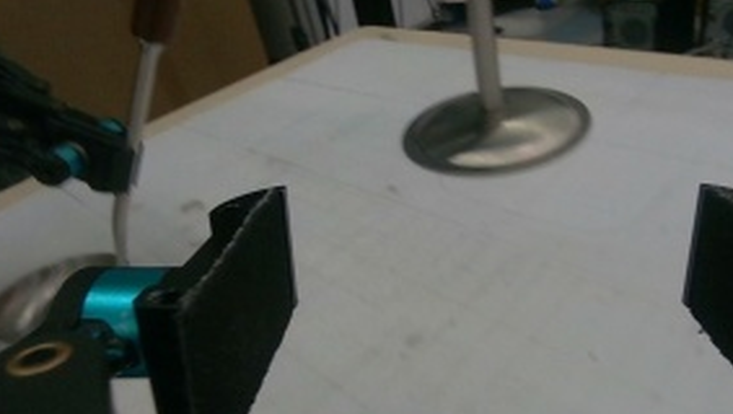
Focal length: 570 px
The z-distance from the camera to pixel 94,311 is 7.8 cm.
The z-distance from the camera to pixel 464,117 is 44.4 cm.
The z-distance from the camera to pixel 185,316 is 6.9 cm.
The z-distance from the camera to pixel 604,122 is 40.5 cm.
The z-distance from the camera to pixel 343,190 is 41.1 cm.
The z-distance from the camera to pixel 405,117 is 49.0 cm.
